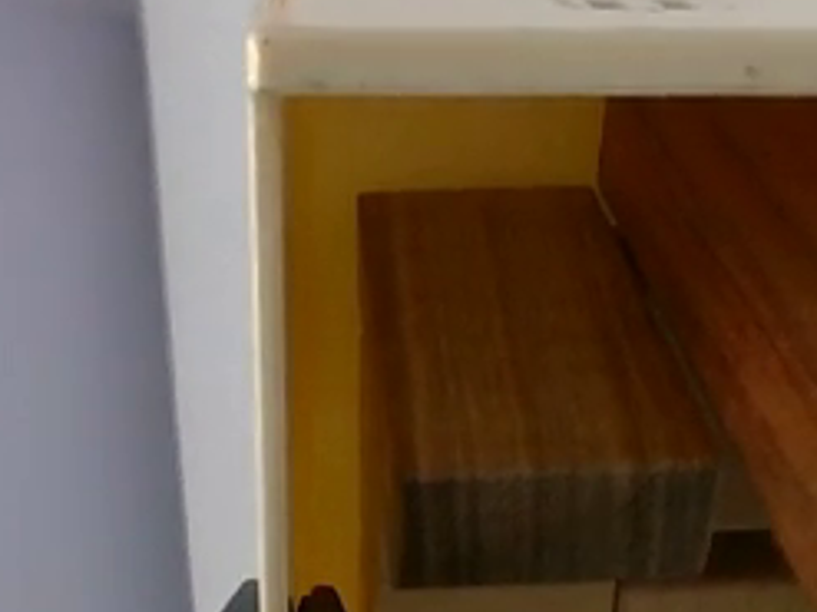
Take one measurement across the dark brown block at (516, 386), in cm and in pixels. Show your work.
Actual size ≈ 3.1 cm
Endpoints: (369, 394), (683, 379)
Size in the image = √((683 − 369)² + (394 − 379)²) = 314 px
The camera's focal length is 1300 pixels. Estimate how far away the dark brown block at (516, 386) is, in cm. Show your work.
Distance = focal length × actual size ÷ size in the image = 1300 × 3.1 ÷ 314 = 12.8 cm
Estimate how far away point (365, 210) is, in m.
0.16
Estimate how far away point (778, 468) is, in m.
0.11
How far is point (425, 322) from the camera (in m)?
0.14
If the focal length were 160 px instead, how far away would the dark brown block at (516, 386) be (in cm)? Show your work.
Distance = focal length × actual size ÷ size in the image = 160 × 3.1 ÷ 314 = 1.6 cm
